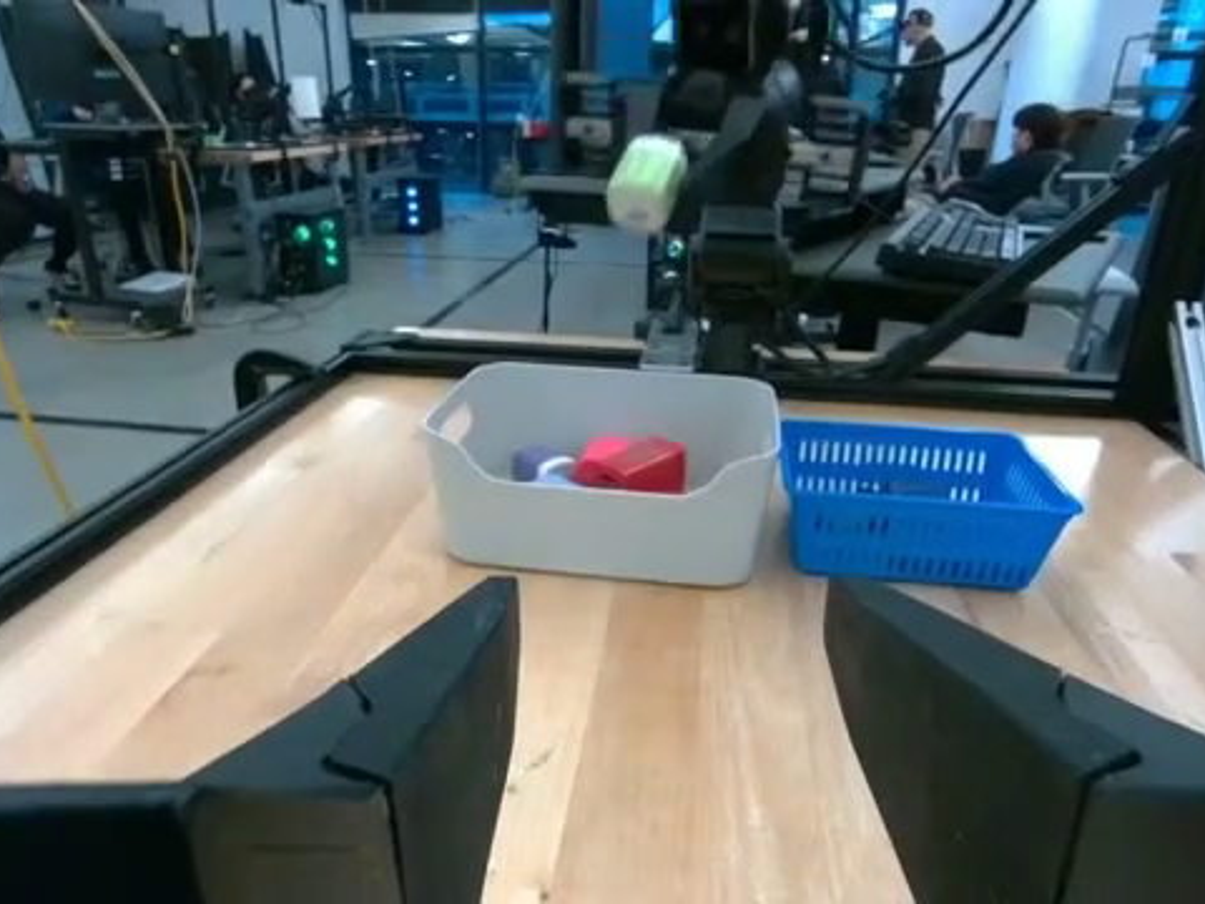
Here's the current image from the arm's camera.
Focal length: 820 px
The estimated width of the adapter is 0.03 meters.
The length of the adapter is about 0.05 meters.
